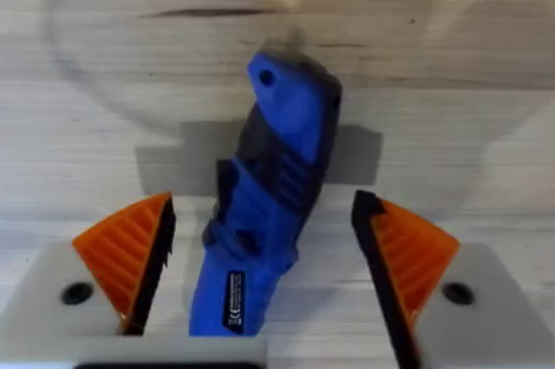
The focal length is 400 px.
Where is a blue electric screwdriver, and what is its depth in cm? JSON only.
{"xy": [270, 175], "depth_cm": 18.7}
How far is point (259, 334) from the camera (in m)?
0.307
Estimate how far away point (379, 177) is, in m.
0.231
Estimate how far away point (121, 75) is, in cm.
19.7
